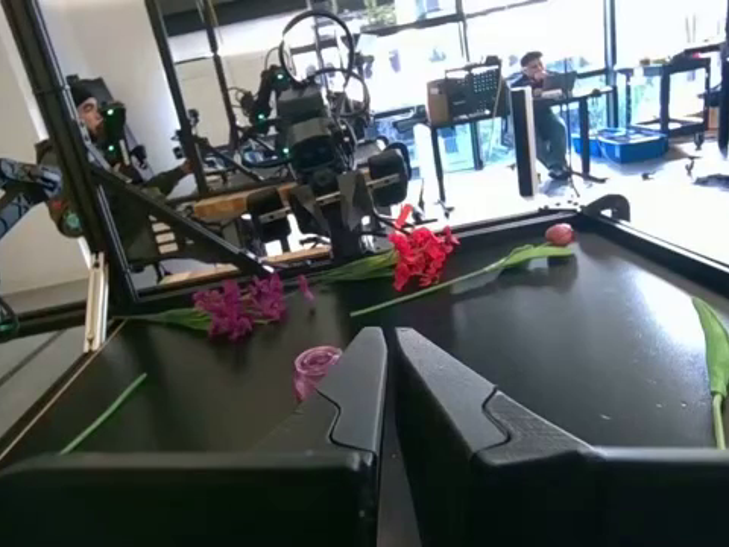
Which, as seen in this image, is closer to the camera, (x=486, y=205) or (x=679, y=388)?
(x=679, y=388)

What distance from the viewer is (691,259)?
1.809 feet

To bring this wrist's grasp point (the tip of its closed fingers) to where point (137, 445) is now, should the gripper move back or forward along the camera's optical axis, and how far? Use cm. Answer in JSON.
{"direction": "forward", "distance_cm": 32.5}

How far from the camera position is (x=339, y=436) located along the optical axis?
61 mm

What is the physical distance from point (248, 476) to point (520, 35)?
4171 millimetres

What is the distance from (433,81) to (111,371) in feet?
10.989

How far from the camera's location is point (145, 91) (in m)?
3.800

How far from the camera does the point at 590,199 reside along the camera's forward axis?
0.782 meters

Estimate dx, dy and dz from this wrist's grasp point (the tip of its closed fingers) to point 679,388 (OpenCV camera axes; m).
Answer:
(0.239, 0.071, 0.279)

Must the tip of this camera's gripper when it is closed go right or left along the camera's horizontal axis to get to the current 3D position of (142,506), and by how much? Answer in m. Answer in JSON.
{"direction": "left", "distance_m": 0.023}

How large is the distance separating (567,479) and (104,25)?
14.818 ft

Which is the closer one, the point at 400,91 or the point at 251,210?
the point at 251,210

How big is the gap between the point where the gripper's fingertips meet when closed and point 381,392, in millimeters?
36

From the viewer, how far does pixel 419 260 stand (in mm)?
655

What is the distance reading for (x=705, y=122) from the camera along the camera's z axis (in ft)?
11.850

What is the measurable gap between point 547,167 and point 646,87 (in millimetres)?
938

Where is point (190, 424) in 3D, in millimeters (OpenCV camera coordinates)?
(-162, 141, 454)

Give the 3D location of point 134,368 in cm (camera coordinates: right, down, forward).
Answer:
(-27.8, 11.5, 58.6)

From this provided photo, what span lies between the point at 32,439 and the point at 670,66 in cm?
432.1

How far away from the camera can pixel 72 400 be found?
0.535 m

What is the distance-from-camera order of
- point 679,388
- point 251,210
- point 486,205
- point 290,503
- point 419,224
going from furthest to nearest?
point 486,205, point 419,224, point 251,210, point 679,388, point 290,503

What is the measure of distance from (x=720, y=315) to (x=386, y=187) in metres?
0.358

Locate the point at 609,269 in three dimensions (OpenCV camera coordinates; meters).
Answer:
(0.300, -0.005, 0.610)

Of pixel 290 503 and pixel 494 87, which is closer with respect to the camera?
pixel 290 503

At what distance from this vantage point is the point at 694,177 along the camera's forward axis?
3.451 m

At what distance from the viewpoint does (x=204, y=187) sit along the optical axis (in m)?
1.833

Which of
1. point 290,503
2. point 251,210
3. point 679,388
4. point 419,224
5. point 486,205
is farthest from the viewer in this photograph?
point 486,205
